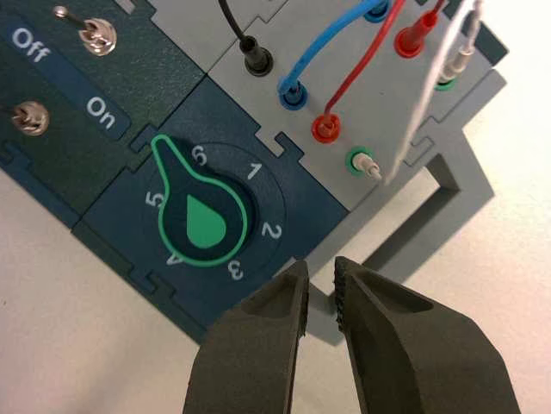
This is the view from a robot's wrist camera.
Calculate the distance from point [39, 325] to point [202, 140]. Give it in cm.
23.5
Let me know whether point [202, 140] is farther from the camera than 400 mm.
nope
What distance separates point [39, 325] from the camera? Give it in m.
0.308
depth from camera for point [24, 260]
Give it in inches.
11.8
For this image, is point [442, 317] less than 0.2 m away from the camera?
yep
